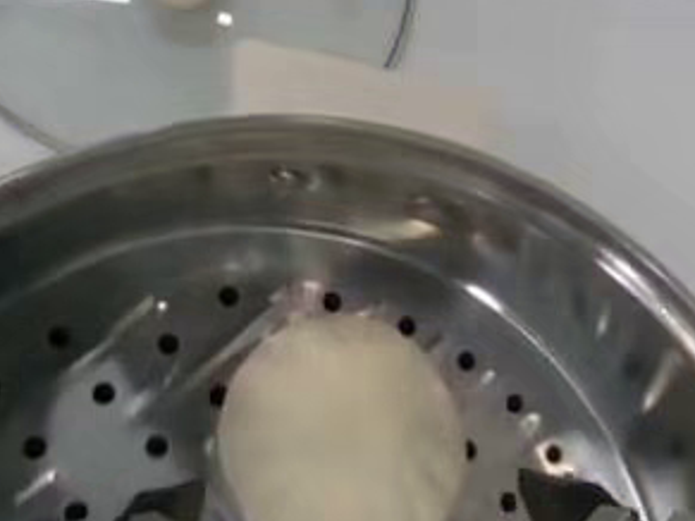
Relative to the camera, the baozi at pixel [342, 438] sits at a depth of 21.8 centimetres.
The point at [223, 225] sits 25.6 centimetres from the camera.
Measured from the camera, the point at [154, 479] is 23.7 centimetres away.
The distance from the camera to the point at [161, 223] is 24.7 centimetres.
The actual distance between the baozi at pixel [342, 438] and the point at [223, 225] is close to 8.2 centimetres.
Comparing how far the point at [648, 233] and the point at [230, 252] are from the camera, the farther is the point at [648, 233].
The Euclidean distance from the point at [161, 223] to the point at [648, 233] measures 34.2 centimetres.
